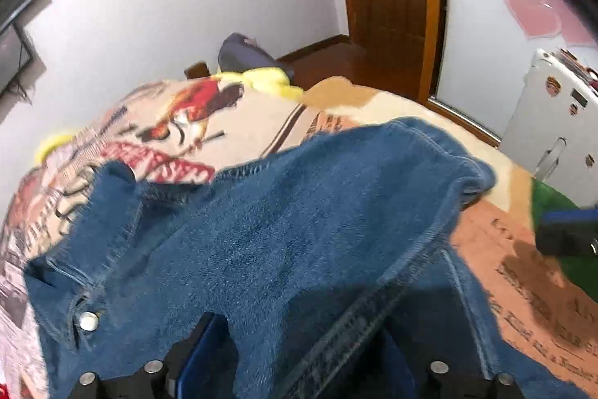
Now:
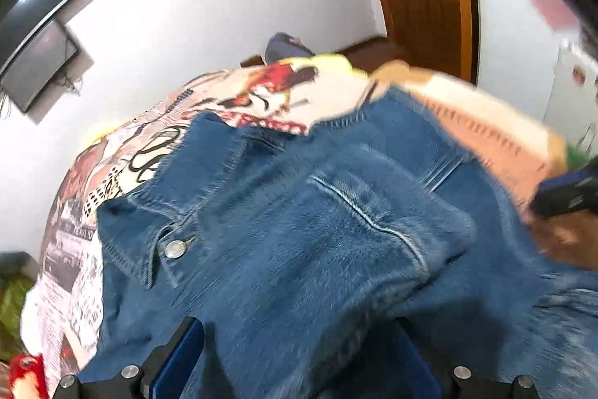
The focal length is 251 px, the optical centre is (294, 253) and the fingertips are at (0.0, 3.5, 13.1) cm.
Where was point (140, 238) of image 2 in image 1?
[60, 306]
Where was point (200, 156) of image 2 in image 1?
[104, 217]
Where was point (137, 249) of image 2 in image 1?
[58, 317]
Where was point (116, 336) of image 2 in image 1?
[59, 387]
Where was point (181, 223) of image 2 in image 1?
[91, 294]
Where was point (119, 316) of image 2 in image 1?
[58, 371]
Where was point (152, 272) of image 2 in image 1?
[74, 341]
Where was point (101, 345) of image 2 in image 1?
[50, 393]
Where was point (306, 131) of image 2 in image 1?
[211, 177]
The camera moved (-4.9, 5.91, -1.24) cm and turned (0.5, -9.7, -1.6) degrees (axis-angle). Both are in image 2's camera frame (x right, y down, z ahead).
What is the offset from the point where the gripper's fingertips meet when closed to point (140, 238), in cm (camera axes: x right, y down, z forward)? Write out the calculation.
Match in image 1: (60, 306)
Lens distortion: too large to triangulate
Estimated depth ≈ 19.9 cm
Right of the camera ≈ -14.2 cm
Down from the camera ≈ -1.4 cm
Offset = (right, down, depth) - fingertips = (-14.2, -1.4, 19.9) - (0.0, 3.5, 13.1) = (-14.2, -4.9, 6.8) cm
Is that point where the fingertips would close? no
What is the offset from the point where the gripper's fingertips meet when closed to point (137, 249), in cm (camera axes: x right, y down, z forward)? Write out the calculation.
Match in image 1: (58, 317)
Lens distortion: too large to triangulate
Estimated depth ≈ 19.6 cm
Right of the camera ≈ -14.4 cm
Down from the camera ≈ -0.4 cm
Offset = (right, down, depth) - fingertips = (-14.4, -0.4, 19.6) - (0.0, 3.5, 13.1) = (-14.4, -3.9, 6.5) cm
Is that point where the fingertips would close? no
